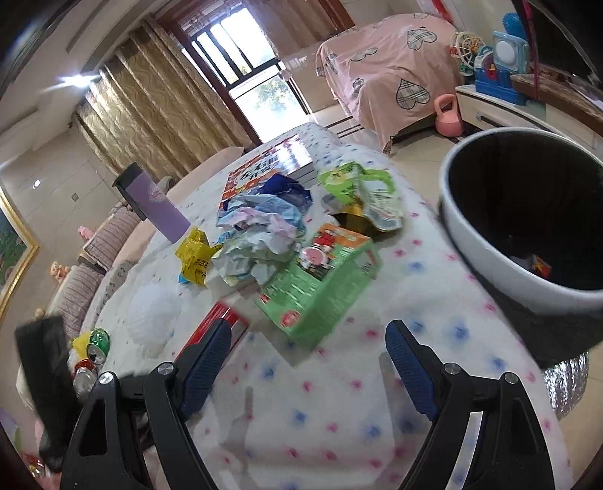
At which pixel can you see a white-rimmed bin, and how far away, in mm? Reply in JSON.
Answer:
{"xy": [501, 271], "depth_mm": 94}

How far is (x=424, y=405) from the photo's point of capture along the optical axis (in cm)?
6.3

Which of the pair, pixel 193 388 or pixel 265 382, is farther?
pixel 265 382

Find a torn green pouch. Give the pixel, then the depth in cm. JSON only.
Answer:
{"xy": [362, 196], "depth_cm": 17.7}

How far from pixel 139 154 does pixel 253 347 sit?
8.730 feet

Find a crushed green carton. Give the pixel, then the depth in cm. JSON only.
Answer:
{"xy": [320, 286], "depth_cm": 14.8}

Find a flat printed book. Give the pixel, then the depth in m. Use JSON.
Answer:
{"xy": [271, 166], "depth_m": 0.348}

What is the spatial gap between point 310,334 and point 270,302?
36mm

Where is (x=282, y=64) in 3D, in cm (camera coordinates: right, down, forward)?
(-33.0, -273.7, 241.8)

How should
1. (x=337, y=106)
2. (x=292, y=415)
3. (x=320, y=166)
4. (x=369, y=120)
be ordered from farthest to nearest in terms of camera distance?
(x=337, y=106) → (x=369, y=120) → (x=320, y=166) → (x=292, y=415)

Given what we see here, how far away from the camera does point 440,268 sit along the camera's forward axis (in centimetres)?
13.3

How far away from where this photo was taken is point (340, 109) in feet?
8.05

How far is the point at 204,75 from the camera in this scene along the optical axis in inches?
58.56

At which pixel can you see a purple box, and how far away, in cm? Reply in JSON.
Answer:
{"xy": [158, 205], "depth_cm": 38.8}

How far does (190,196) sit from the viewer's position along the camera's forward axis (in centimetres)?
63.4

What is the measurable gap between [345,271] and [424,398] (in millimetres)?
97

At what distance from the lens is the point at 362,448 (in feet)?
0.30

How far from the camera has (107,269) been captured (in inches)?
61.03

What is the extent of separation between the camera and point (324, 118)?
8.056ft

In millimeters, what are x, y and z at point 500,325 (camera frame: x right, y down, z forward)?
(110, 38, 93)

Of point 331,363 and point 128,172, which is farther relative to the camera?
point 128,172

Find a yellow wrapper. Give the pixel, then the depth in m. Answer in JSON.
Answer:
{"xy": [194, 256], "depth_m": 0.244}

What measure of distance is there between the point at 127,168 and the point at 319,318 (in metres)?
0.45
